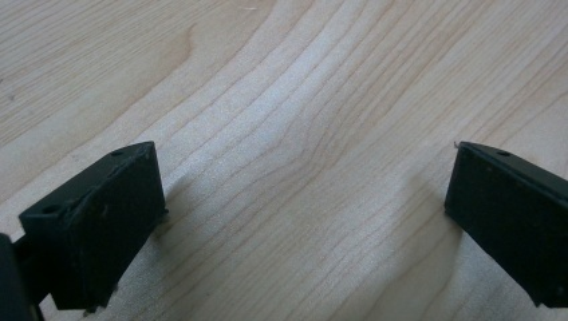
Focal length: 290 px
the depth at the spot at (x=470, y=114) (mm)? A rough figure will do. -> 130 mm
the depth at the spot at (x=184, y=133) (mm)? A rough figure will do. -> 128 mm
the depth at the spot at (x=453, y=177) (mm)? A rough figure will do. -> 92 mm
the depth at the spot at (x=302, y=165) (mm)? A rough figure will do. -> 124 mm
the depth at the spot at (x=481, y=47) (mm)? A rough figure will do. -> 140 mm
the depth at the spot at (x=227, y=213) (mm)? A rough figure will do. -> 119 mm
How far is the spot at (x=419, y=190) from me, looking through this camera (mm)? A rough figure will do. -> 122 mm
